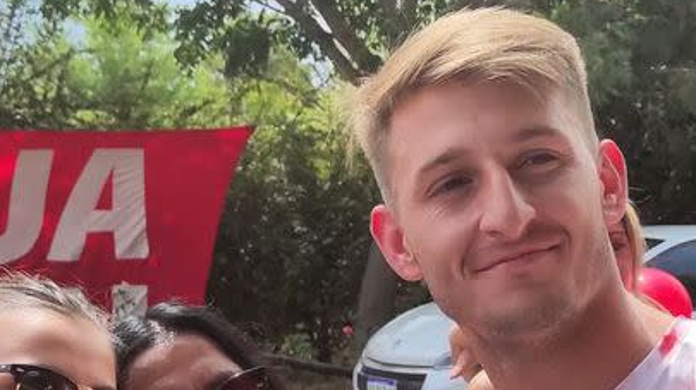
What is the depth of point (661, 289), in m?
2.951
